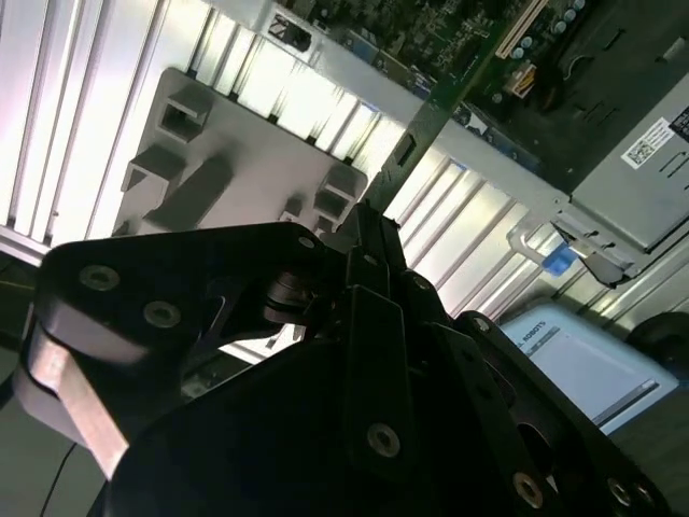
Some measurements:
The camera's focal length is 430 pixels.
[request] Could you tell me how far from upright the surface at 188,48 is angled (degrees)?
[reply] 90°
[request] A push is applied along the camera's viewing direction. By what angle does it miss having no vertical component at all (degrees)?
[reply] 58°
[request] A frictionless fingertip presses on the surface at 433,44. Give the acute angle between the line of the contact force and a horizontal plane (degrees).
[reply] 90°
